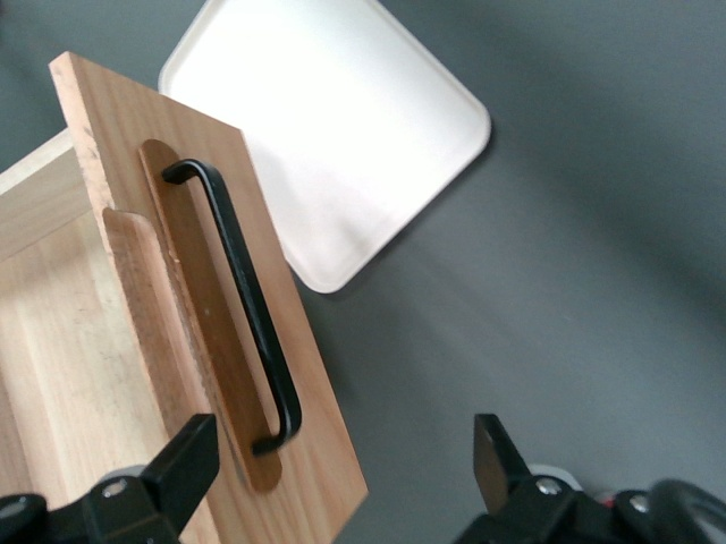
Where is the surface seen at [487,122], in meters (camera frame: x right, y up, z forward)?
(0.116, 0.147, 0.426)

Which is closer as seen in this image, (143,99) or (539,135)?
(143,99)

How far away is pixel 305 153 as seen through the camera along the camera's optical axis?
0.505 meters

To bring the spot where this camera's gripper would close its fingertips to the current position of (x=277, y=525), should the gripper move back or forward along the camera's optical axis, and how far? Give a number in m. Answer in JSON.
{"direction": "forward", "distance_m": 0.072}

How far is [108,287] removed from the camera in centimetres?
34.4

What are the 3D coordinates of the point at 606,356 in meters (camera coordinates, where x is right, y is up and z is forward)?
(0.220, -0.078, 0.402)

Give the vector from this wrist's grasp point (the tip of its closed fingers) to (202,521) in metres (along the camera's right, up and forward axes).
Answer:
(-0.064, -0.058, 0.038)

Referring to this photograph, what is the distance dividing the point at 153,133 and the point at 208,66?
35.7 centimetres

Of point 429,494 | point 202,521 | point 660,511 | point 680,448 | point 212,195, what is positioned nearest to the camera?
point 660,511

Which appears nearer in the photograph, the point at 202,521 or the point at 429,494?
the point at 202,521

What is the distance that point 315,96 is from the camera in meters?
0.496

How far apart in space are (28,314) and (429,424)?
0.394 meters

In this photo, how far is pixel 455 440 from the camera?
46.1 centimetres

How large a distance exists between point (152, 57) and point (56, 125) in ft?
0.713

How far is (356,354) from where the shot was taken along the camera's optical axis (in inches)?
19.64

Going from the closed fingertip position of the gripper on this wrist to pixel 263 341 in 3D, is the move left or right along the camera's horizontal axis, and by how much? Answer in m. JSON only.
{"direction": "left", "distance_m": 0.043}

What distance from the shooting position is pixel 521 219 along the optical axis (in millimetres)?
423

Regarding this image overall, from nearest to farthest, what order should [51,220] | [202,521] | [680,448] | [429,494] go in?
1. [202,521]
2. [51,220]
3. [680,448]
4. [429,494]

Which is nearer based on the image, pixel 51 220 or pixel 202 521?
pixel 202 521

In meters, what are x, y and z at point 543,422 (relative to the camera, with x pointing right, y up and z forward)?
(0.172, -0.147, 0.426)

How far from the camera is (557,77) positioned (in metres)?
0.404

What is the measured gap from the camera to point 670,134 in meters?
0.373

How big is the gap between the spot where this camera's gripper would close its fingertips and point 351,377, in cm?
35.6

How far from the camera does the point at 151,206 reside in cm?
23.0

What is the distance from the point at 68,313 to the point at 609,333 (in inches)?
18.65

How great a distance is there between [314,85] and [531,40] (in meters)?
0.232

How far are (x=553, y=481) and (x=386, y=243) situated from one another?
388 mm
